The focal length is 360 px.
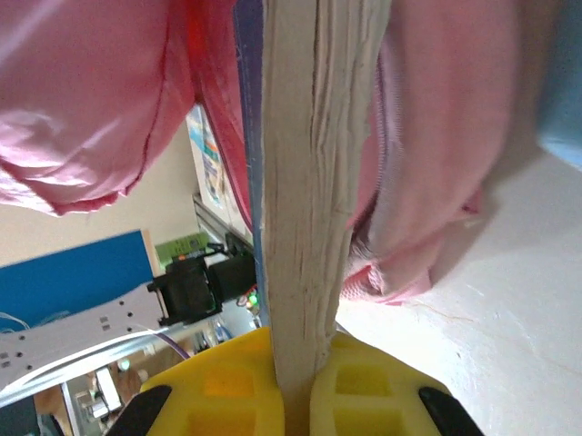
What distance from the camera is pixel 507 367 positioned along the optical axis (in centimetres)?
20.3

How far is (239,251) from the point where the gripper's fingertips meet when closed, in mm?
479

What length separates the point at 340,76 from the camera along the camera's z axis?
6.1cm

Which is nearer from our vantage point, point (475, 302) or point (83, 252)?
point (475, 302)

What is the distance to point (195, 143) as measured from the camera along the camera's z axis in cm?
64.1

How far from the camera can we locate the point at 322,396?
0.061 metres

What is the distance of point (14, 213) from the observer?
627mm

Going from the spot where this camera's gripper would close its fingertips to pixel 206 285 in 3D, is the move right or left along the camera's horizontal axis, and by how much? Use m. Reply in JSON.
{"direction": "left", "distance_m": 0.115}

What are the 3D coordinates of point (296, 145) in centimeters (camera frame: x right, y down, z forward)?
(0.1, -1.3, 6.3)

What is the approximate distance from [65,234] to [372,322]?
626mm

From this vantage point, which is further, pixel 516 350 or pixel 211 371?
pixel 516 350

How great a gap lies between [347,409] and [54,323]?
469 mm

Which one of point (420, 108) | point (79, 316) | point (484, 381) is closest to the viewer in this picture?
point (420, 108)

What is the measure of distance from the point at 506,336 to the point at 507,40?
154mm

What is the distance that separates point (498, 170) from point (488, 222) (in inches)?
1.16

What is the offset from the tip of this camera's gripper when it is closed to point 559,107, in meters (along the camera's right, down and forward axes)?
(0.087, -0.070, 0.022)

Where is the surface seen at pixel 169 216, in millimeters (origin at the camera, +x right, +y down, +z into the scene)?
(-262, -3, 782)

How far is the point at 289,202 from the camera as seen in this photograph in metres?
0.064

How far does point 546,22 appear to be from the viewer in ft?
0.426

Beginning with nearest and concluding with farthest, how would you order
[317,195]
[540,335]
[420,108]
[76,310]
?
[317,195] → [420,108] → [540,335] → [76,310]

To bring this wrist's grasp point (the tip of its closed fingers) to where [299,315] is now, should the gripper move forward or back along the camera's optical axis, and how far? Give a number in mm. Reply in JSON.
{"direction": "back", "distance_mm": 24}

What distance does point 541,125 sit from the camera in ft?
0.407

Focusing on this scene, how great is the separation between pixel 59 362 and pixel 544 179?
1.622ft

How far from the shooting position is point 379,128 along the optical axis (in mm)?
145

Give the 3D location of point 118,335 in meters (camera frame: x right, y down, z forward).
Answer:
(-0.210, 0.145, 0.436)

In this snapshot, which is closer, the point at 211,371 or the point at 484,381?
the point at 211,371

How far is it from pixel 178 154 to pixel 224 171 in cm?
24.0
